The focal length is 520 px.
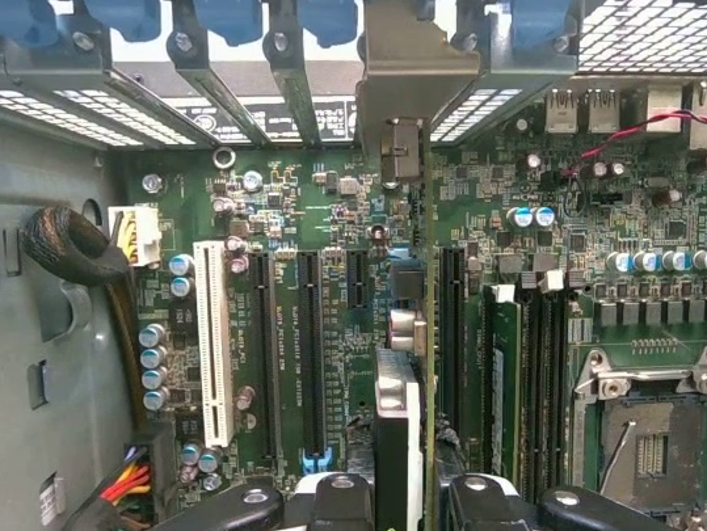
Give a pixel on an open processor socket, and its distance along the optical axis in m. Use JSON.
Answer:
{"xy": [644, 450], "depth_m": 0.232}

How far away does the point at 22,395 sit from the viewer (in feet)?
0.520

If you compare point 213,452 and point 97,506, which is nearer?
point 97,506

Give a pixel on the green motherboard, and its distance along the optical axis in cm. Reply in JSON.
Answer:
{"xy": [350, 214], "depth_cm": 22.3}

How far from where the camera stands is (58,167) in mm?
183

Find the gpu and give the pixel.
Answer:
(400, 455)

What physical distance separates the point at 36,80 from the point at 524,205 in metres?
0.181

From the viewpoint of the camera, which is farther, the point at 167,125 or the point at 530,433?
the point at 530,433

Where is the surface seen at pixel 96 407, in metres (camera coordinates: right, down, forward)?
(-0.099, 0.055, 0.201)

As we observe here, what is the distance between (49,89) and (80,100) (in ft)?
0.036

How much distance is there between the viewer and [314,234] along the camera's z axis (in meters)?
0.224

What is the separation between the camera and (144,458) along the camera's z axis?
206 millimetres

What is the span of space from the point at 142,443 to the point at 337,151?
144 millimetres

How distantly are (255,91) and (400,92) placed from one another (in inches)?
4.48

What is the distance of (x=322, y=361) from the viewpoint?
0.740 feet

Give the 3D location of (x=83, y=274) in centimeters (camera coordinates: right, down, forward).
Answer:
(-8.4, 0.3, 16.4)

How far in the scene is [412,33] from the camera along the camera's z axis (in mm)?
113

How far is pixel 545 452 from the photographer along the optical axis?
230 millimetres

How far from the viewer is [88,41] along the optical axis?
0.363 ft
